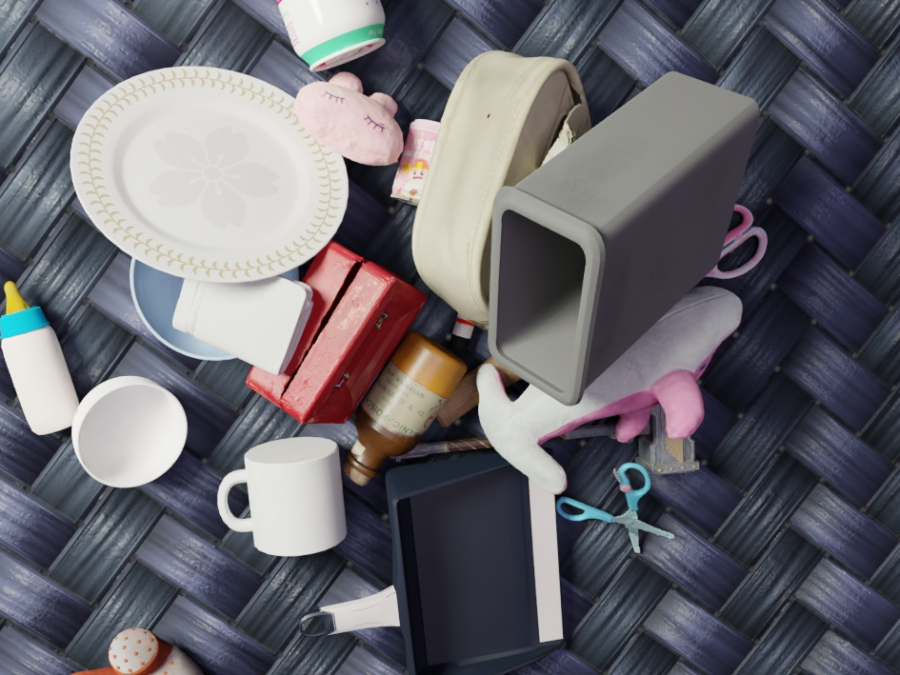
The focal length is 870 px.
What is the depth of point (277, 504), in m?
0.80
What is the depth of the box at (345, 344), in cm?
80.5
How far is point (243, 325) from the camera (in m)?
0.74
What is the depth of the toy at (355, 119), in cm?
80.8
